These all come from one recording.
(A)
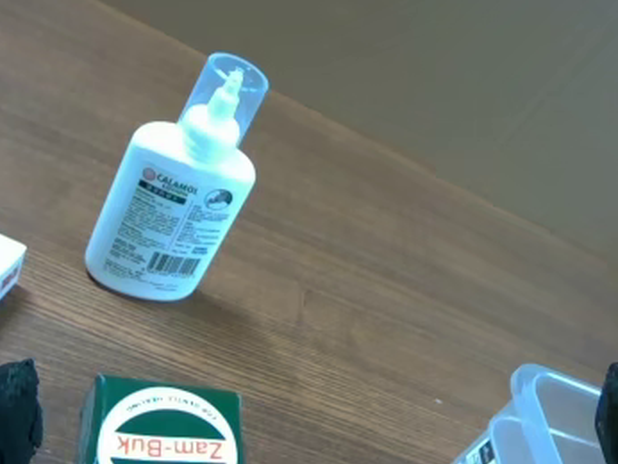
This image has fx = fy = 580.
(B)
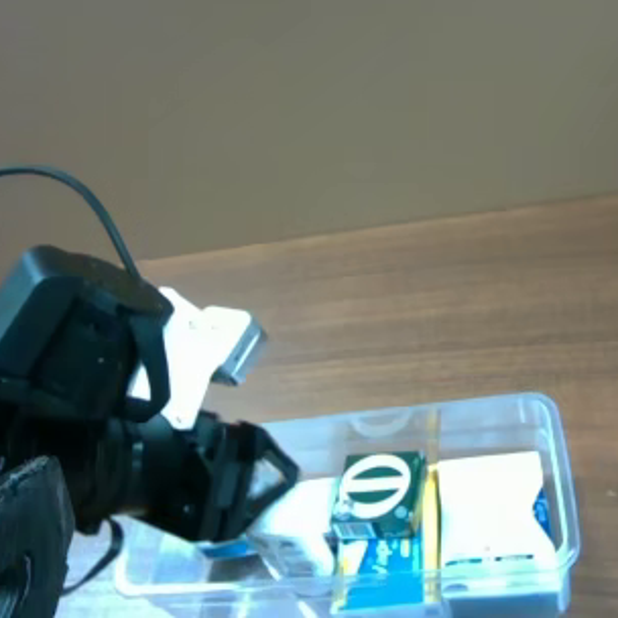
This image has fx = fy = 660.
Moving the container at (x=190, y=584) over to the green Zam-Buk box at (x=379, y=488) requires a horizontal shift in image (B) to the right.
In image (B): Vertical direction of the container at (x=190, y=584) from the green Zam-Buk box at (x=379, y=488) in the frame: down
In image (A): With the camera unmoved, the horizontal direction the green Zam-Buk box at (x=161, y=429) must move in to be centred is right.
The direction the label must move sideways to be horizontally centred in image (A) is right.
